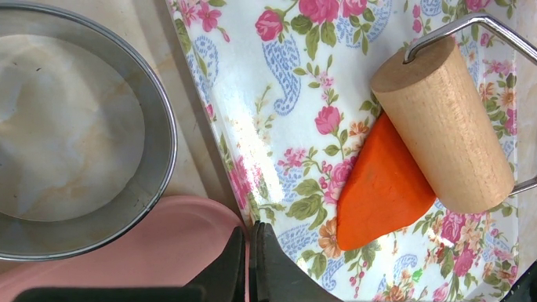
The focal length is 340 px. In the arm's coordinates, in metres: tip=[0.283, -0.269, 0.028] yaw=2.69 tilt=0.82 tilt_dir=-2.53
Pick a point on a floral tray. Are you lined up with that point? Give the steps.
Floral tray: pixel (285, 56)
Spot straight below the gripper: (240, 224)
Offset right in the image ≈ 0.022 m
Offset up in the image ≈ 0.078 m
Image right, in the arm's axes = (cos(yaw), sin(yaw)) = (cos(2.69), sin(2.69)) = (-0.900, 0.436)
Image up, in the arm's axes = (-sin(yaw), cos(yaw)) = (-0.436, -0.900)
Move = offset right · image right + offset up · image up = 0.022 · (-0.900, 0.436) + 0.078 · (-0.436, -0.900) = (-0.054, -0.061) m
Target = tip + move = (0.283, -0.269) + (-0.054, -0.061) = (0.229, -0.330) m
Distance to move = √((-0.054)² + (-0.061)²) = 0.081 m
Lined up (within 0.02 m)? 0.081 ≥ 0.02, so no
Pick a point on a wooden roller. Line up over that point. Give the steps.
Wooden roller: pixel (424, 89)
Spot straight below the gripper: (240, 224)
Offset right in the image ≈ 0.075 m
Offset up in the image ≈ 0.062 m
Image right, in the arm's axes = (cos(yaw), sin(yaw)) = (cos(2.69), sin(2.69)) = (-0.900, 0.436)
Image up, in the arm's axes = (-sin(yaw), cos(yaw)) = (-0.436, -0.900)
Move = offset right · image right + offset up · image up = 0.075 · (-0.900, 0.436) + 0.062 · (-0.436, -0.900) = (-0.095, -0.023) m
Target = tip + move = (0.283, -0.269) + (-0.095, -0.023) = (0.188, -0.292) m
Distance to move = √((-0.095)² + (-0.023)²) = 0.098 m
Lined up before the move (within 0.02 m)? 0.098 ≥ 0.02, so no
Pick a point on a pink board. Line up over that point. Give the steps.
Pink board: pixel (165, 250)
Spot straight below the gripper: (240, 224)
Offset right in the image ≈ -0.036 m
Offset up in the image ≈ -0.006 m
Image right, in the arm's axes = (cos(yaw), sin(yaw)) = (cos(2.69), sin(2.69)) = (-0.900, 0.436)
Image up, in the arm's axes = (-sin(yaw), cos(yaw)) = (-0.436, -0.900)
Move = offset right · image right + offset up · image up = -0.036 · (-0.900, 0.436) + (-0.006) · (-0.436, -0.900) = (0.035, -0.010) m
Target = tip + move = (0.283, -0.269) + (0.035, -0.010) = (0.318, -0.279) m
Distance to move = √(0.035² + (-0.010)²) = 0.036 m
Lined up before the move (within 0.02 m)? 0.036 ≥ 0.02, so no
